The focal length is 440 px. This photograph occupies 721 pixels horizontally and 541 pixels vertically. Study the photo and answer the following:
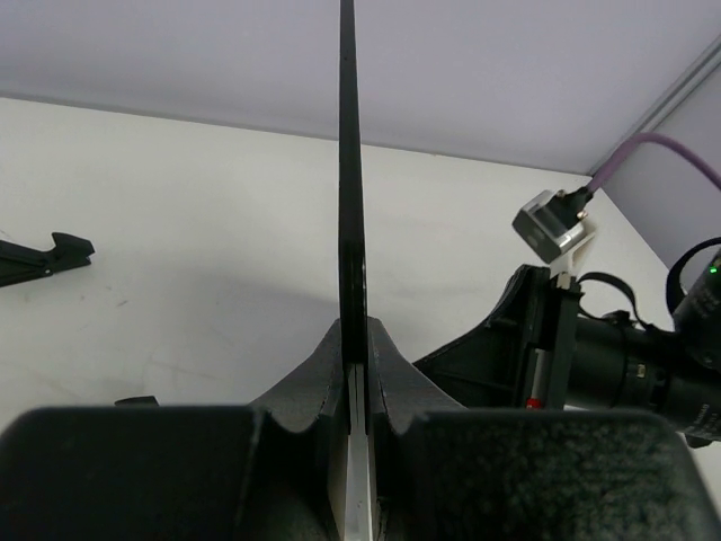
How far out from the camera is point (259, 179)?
507 mm

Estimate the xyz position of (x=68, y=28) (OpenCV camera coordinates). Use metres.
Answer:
(-0.298, -0.251, 0.441)

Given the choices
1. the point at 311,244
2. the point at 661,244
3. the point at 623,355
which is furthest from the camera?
the point at 661,244

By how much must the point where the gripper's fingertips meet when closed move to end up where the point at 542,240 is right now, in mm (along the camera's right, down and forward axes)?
(113, -40, 124)

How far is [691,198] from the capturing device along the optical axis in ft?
2.638

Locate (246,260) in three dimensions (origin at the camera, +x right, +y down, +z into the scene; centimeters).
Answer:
(-11.3, -1.6, 42.6)

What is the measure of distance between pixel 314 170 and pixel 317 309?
21.4 cm

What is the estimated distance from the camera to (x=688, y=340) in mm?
241

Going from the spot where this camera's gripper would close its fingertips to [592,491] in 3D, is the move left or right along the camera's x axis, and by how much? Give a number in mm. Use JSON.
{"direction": "right", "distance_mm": 17}

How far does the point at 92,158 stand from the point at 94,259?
0.435 feet

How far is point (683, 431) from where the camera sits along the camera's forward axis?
0.249 metres

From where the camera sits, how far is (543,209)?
0.275 metres

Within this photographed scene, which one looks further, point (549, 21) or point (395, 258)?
point (549, 21)

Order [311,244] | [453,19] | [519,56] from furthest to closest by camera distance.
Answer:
[519,56] > [453,19] > [311,244]

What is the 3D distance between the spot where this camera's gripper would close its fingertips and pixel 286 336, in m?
0.252

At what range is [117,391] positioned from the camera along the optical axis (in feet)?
1.024

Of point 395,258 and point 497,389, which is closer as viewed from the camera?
point 497,389

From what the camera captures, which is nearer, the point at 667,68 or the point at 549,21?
the point at 549,21

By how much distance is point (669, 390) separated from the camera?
0.240 meters

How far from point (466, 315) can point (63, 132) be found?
461 mm

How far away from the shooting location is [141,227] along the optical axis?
40.6cm

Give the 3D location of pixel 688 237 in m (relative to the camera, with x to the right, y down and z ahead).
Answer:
(0.601, -0.075, 0.808)

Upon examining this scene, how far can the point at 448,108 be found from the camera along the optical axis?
26.65 inches

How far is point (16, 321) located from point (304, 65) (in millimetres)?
417

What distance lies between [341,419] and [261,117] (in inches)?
22.49

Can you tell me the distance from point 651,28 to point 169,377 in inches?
32.59

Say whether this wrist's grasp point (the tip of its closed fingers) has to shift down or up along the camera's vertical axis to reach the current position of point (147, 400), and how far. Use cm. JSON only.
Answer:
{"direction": "down", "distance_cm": 6.7}
